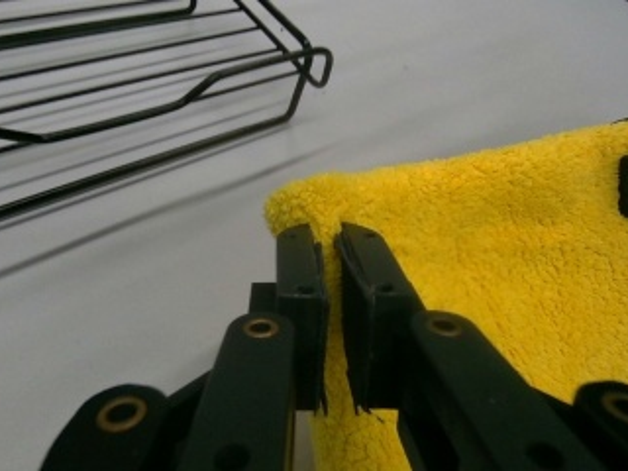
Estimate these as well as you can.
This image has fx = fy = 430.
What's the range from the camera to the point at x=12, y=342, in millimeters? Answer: The point at x=12, y=342 sits about 135 mm away.
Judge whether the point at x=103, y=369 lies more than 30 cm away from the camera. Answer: no
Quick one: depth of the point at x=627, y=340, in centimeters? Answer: Around 12.6 cm.
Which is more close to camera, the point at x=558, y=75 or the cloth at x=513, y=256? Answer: The cloth at x=513, y=256 is closer.
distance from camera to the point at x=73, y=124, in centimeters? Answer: 19.3 cm, roughly.
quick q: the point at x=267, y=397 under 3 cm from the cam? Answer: no
